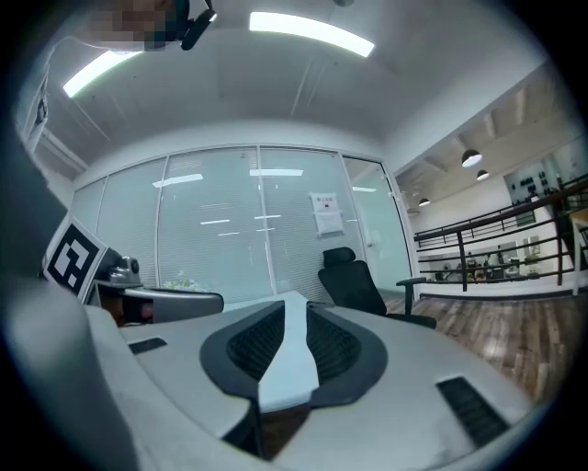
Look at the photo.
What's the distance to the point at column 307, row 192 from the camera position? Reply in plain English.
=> I'd estimate 1.52 metres.
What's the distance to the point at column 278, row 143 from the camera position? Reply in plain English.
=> I'd estimate 1.54 metres.
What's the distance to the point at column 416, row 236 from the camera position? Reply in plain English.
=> I'd estimate 2.00 metres.
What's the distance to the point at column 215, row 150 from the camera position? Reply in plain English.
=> I'd estimate 1.35 metres.
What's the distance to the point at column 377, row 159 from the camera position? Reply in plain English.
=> I'd estimate 2.01 metres.
